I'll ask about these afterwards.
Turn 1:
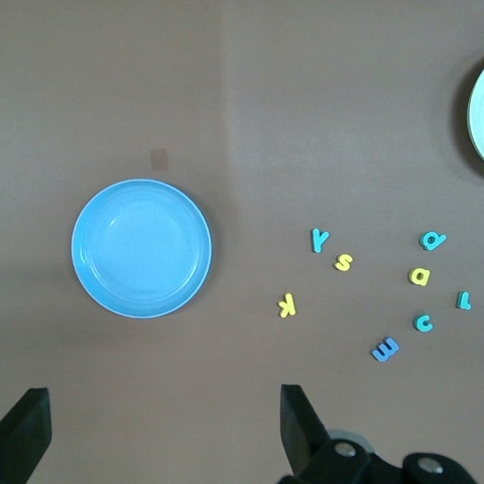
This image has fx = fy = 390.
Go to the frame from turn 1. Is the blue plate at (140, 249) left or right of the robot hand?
Left.
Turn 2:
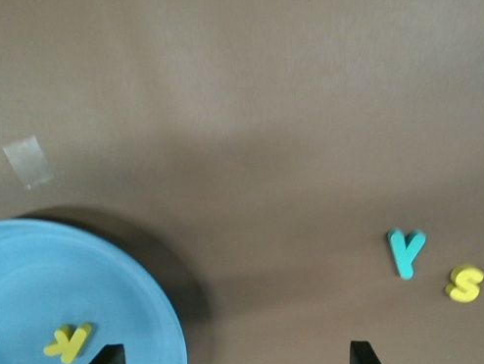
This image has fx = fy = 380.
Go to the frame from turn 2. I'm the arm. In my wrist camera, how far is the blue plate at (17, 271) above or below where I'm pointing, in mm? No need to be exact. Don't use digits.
Up: eight millimetres.
